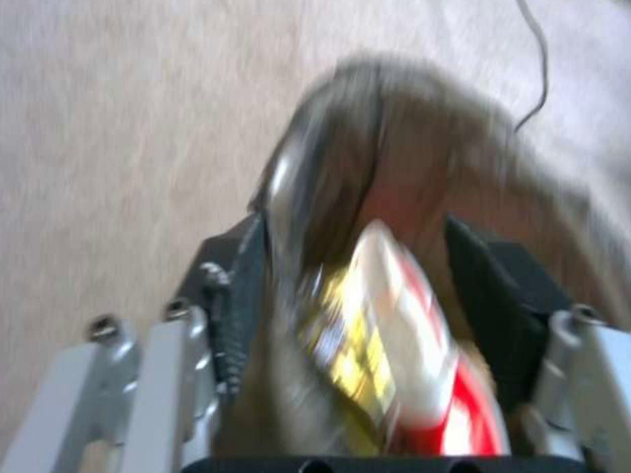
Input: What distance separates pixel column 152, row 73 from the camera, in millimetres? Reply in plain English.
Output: Pixel column 152, row 73 has a depth from the camera of 494 mm.
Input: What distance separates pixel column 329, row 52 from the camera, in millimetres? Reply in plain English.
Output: Pixel column 329, row 52 has a depth from the camera of 658 mm.
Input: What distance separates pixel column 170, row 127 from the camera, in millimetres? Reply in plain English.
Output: Pixel column 170, row 127 has a depth from the camera of 469 mm.
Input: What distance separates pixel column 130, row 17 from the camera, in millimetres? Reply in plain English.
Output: Pixel column 130, row 17 has a depth from the camera of 520 mm.
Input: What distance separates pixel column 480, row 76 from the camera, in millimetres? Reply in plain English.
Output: Pixel column 480, row 76 has a depth from the camera of 836 mm.
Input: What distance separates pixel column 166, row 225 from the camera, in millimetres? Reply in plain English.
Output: Pixel column 166, row 225 has a depth from the camera of 415 mm.
